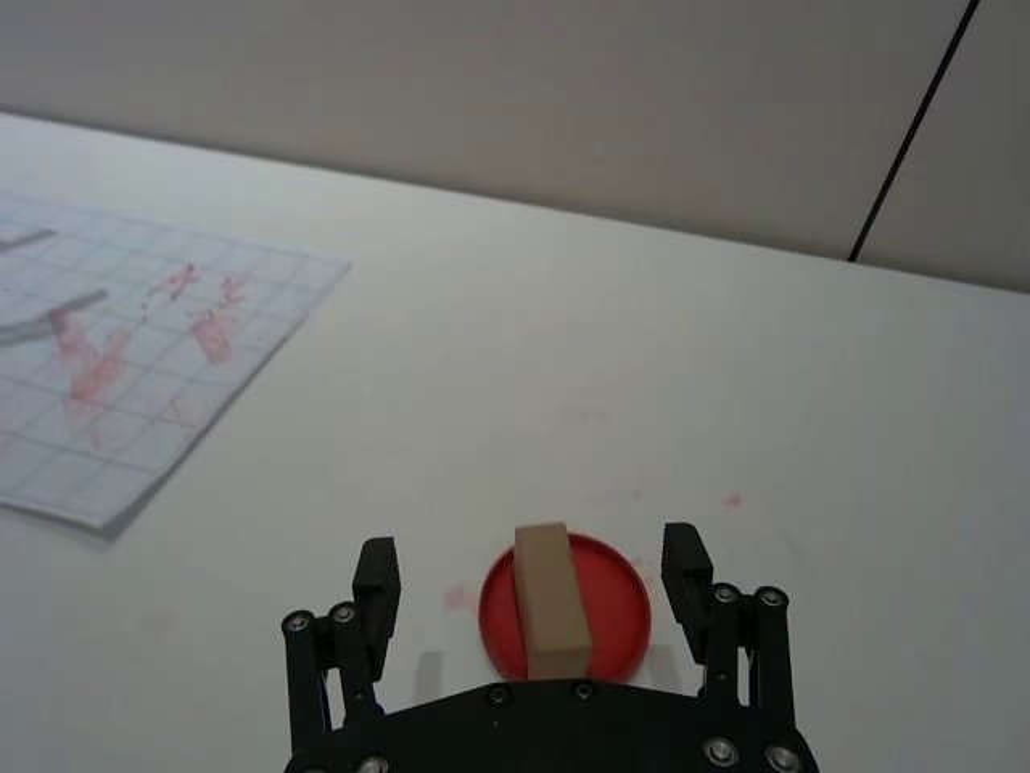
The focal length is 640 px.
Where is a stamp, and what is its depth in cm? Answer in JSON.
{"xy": [547, 606], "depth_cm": 20.5}
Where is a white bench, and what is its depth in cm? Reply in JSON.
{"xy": [483, 322], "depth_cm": 36.1}
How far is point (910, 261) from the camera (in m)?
0.430
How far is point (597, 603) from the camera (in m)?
0.243
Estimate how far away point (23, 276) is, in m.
0.371
